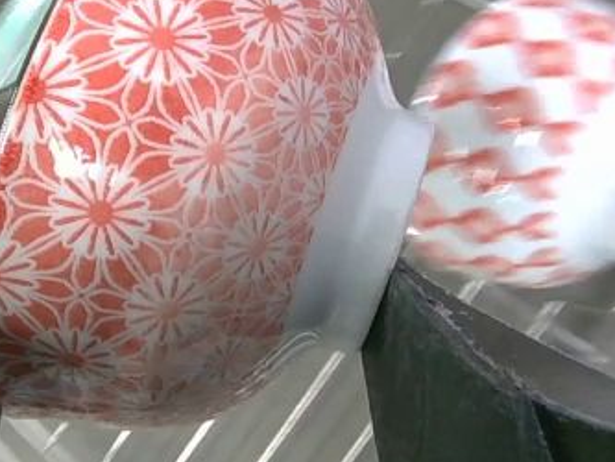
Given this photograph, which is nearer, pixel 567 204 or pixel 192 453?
pixel 567 204

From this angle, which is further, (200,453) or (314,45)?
(200,453)

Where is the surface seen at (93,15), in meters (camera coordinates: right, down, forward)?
(-0.030, -0.030, 0.095)

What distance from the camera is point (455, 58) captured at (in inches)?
9.79

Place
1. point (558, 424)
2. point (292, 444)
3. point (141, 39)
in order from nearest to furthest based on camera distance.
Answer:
1. point (558, 424)
2. point (141, 39)
3. point (292, 444)

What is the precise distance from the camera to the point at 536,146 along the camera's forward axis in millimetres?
236

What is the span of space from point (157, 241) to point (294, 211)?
0.070ft

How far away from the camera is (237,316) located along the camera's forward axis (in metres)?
0.110

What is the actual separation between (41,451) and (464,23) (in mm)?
317

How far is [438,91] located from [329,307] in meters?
0.145

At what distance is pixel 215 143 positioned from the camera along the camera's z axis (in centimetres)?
10.0

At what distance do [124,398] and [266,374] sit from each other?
1.03 inches

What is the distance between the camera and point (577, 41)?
0.238 m

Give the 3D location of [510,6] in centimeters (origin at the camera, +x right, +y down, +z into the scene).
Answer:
(6.9, -7.7, 25.2)

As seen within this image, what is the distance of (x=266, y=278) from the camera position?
110 mm

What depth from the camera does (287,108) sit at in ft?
0.345

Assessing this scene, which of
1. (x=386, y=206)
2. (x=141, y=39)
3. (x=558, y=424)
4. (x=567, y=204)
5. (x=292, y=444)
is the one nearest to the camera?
(x=558, y=424)

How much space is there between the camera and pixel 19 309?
0.100 meters

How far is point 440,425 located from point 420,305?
2.1cm

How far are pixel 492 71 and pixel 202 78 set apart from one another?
0.534 ft

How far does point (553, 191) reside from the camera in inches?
9.42

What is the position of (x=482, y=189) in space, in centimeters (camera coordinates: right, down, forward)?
(5.6, -1.4, 24.5)

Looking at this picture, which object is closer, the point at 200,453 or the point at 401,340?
the point at 401,340
